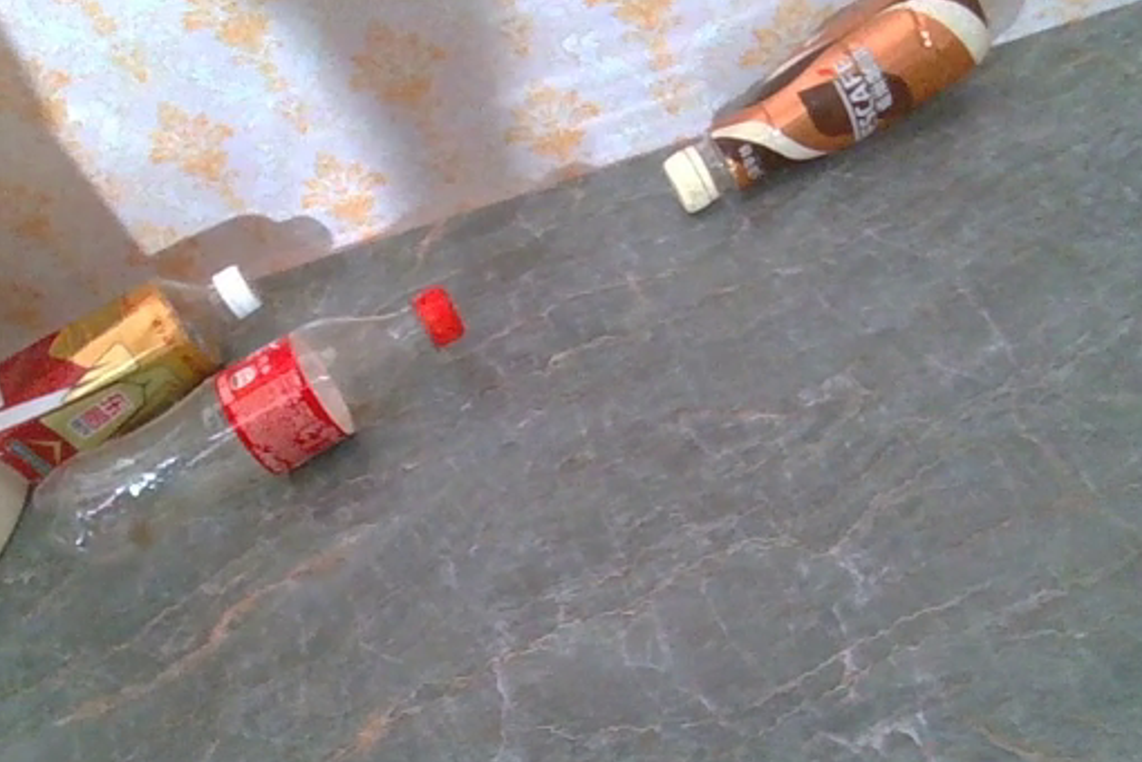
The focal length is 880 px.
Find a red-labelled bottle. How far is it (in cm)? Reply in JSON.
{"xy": [332, 377], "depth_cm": 48.2}
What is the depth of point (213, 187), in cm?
56.5
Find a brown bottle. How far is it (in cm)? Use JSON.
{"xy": [914, 34], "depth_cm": 42.3}
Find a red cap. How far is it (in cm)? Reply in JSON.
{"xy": [442, 321], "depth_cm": 45.2}
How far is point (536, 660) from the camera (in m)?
0.365
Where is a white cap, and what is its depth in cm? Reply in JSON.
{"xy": [686, 169], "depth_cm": 46.4}
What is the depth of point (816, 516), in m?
0.357
